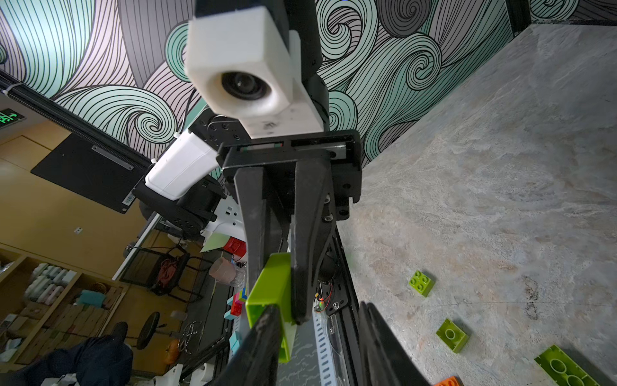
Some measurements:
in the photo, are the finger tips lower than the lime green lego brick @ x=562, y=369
No
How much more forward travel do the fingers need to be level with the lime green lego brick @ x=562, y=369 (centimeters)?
Approx. 8 cm
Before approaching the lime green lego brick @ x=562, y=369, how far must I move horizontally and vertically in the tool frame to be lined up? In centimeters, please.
Right: 29 cm / down: 20 cm
